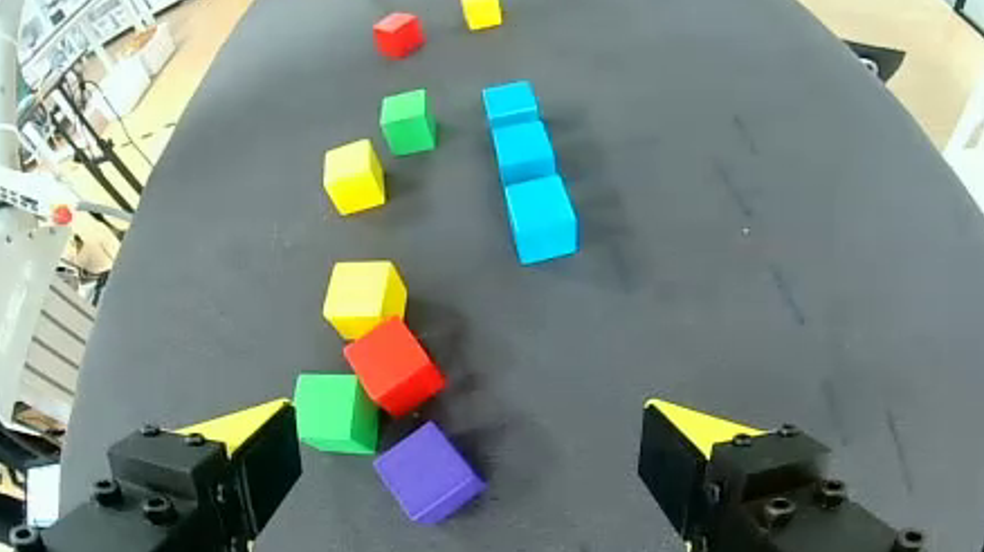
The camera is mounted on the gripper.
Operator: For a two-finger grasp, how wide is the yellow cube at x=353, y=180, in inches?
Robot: I'd say 1.4 inches.
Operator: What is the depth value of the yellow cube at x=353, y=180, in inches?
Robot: 10.7 inches from the camera.
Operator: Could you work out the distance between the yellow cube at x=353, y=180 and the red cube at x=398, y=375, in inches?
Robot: roughly 5.1 inches
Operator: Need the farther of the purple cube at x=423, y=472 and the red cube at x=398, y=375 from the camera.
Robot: That's the red cube.
